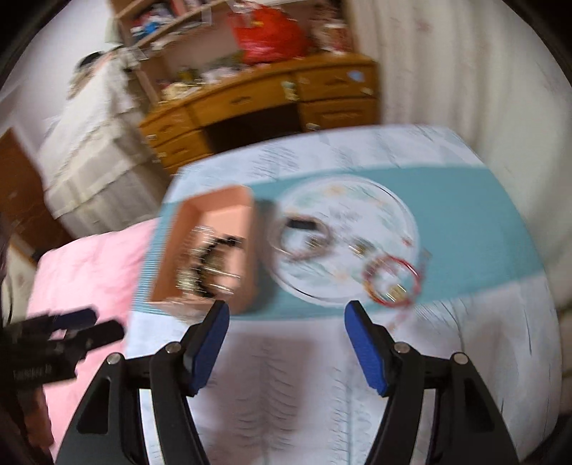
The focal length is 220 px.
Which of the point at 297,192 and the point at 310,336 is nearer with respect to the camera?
the point at 310,336

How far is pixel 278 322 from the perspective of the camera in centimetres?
22.8

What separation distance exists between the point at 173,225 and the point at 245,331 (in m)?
0.19

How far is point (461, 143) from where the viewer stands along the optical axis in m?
0.32

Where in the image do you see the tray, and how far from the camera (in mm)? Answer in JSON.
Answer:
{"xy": [218, 211], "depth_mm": 342}

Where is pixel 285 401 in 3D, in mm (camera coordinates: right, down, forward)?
(-2, 155, 179)

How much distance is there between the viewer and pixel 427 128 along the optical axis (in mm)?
361

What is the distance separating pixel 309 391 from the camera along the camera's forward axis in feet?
0.59

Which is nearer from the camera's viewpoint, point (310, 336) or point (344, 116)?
point (310, 336)

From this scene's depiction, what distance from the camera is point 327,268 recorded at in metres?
0.25

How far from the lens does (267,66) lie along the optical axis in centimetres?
74.0

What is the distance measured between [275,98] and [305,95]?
12.8 centimetres

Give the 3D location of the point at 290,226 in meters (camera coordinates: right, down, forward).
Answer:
(0.004, -0.025, 0.285)

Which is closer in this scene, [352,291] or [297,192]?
[352,291]

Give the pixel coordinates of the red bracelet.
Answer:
(391, 282)

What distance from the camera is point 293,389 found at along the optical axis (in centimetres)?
18.5

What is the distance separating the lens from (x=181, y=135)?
91.6 centimetres

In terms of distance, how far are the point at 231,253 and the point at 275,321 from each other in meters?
0.11

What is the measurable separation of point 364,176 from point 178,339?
356 millimetres
